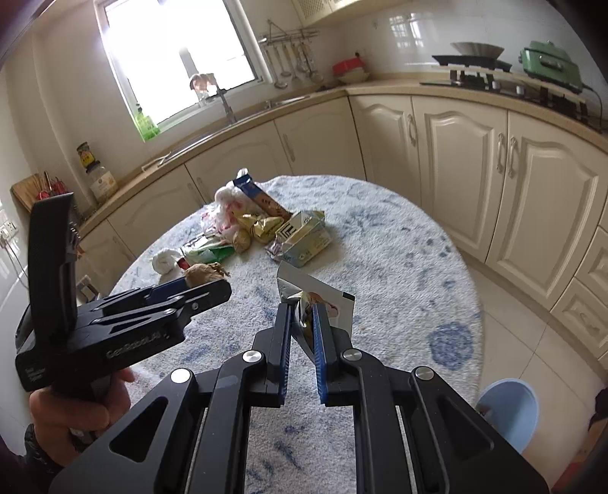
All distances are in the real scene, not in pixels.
distance pixel x=323, y=157 to pixel x=344, y=249 ... 99.0 cm.
pixel x=323, y=157 range from camera ... 112.5 cm.
how much farther pixel x=312, y=203 is than pixel x=344, y=249 ... 9.3 cm.
